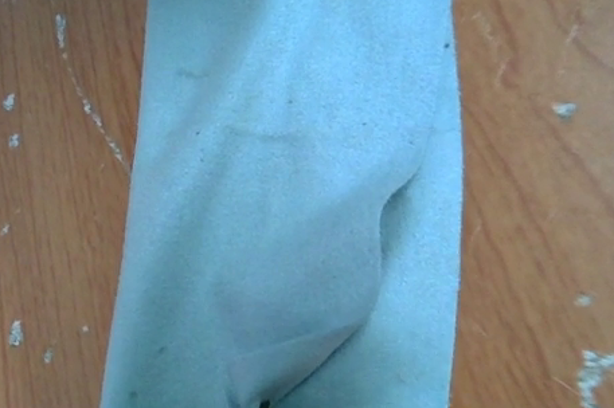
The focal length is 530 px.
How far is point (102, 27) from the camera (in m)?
0.14
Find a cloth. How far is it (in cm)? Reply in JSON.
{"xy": [289, 273], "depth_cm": 10.0}
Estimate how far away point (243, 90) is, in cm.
10.8
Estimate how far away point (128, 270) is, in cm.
11.4
